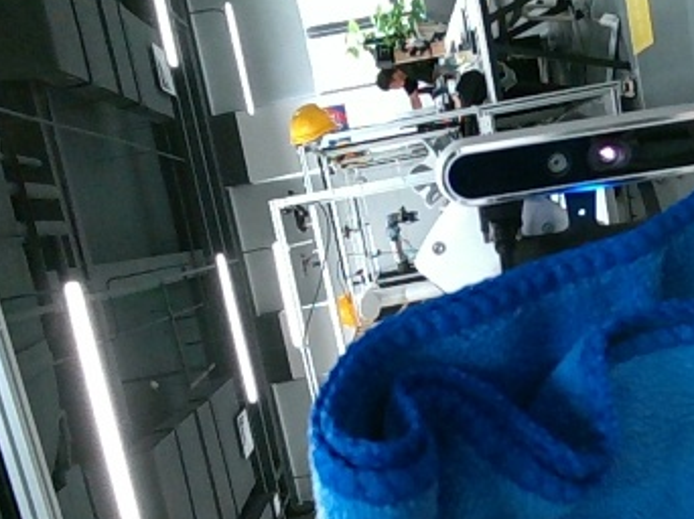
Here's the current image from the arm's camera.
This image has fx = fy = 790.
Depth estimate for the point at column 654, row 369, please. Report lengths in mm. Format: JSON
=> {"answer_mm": 131}
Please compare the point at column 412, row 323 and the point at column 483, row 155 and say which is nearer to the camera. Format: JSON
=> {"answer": "point at column 412, row 323"}
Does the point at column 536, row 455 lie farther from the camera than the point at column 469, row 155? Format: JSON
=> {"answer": false}
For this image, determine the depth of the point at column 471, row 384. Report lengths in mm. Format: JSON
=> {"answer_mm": 122}
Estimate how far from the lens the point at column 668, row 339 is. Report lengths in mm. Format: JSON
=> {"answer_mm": 131}
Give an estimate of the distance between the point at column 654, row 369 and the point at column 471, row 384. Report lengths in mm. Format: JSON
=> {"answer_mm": 35}
